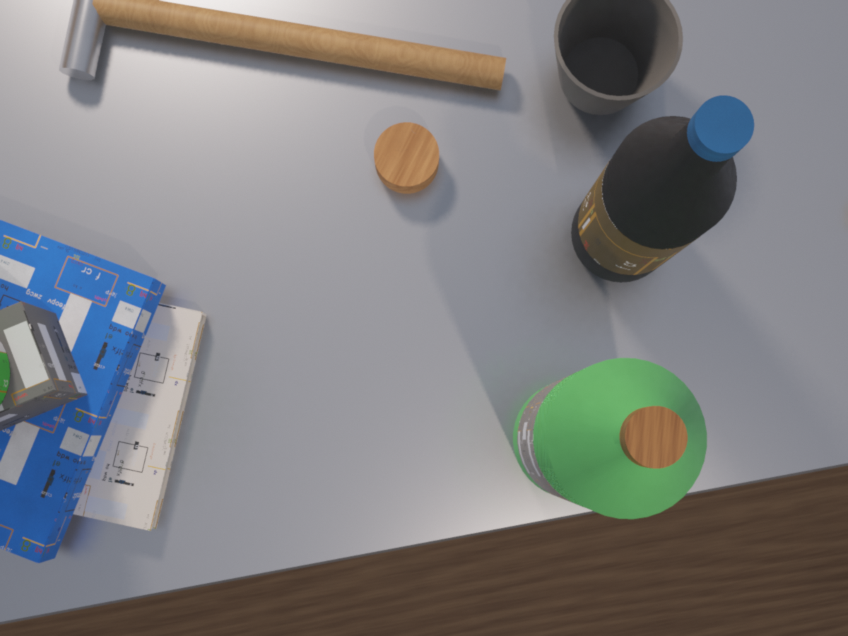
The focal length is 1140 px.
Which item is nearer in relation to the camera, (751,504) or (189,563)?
(189,563)

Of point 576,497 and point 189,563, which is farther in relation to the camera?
point 189,563

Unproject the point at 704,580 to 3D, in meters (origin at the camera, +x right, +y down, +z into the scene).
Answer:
(0.371, 0.347, 1.508)

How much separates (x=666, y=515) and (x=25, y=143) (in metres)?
0.980

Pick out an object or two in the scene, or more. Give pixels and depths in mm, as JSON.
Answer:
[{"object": "cup", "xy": [615, 51], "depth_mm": 884}, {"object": "cylinder", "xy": [406, 157], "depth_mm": 853}]

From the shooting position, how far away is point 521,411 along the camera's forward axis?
2.733ft

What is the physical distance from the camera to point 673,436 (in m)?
0.547

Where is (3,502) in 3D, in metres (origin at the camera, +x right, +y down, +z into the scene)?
(-0.294, 0.129, 0.797)

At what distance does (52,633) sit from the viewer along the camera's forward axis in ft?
4.915

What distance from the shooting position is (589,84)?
88.1cm

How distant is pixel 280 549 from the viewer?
0.846m

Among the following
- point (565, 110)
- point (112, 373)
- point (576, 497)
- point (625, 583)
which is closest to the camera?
point (576, 497)

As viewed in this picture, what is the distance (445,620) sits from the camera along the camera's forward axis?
150.1 cm

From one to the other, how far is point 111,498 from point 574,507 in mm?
341

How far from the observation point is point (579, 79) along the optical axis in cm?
88.2

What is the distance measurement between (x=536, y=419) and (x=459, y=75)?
0.299 meters

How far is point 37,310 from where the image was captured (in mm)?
767

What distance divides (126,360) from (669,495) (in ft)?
1.344
